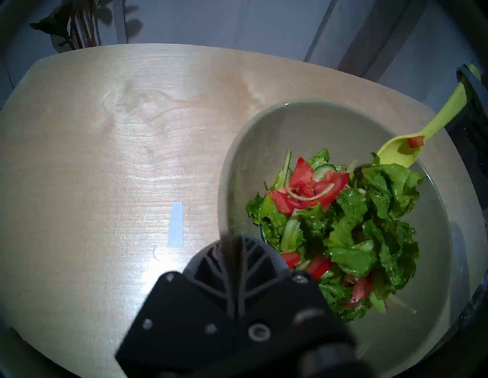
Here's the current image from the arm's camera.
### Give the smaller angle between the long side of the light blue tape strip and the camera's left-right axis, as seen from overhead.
83 deg

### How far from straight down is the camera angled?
29 deg

